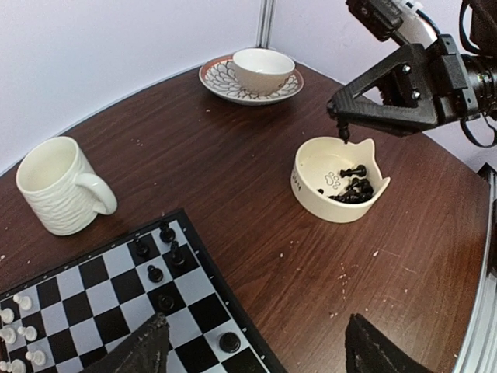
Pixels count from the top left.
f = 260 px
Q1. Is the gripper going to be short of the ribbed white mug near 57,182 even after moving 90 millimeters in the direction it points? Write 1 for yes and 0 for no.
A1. 1

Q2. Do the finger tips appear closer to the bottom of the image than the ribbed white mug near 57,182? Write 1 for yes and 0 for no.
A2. 1.

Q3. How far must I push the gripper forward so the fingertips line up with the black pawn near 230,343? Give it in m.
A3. 0.073 meters from the fingertips.

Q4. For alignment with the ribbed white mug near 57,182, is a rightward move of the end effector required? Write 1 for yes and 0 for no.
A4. 0

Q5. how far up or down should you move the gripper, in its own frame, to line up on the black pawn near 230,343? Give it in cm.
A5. Move the gripper 12.4 centimeters down.

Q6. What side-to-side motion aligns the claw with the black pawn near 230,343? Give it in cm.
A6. That's 2.5 centimeters left.

